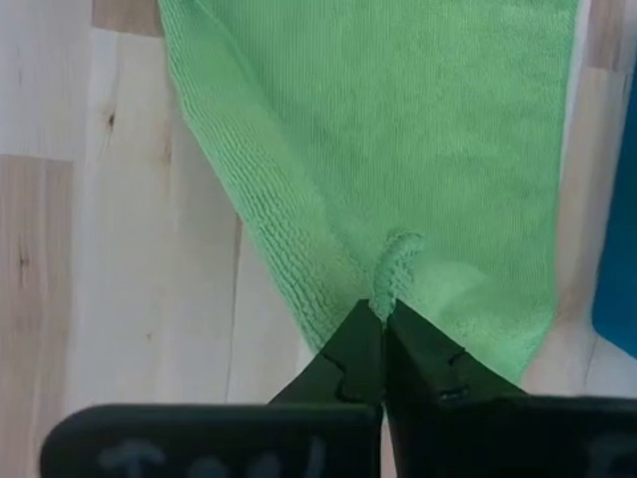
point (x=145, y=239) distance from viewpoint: 10 inches
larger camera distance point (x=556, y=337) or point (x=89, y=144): point (x=556, y=337)
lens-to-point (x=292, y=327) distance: 11 inches
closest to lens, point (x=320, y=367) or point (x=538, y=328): point (x=320, y=367)
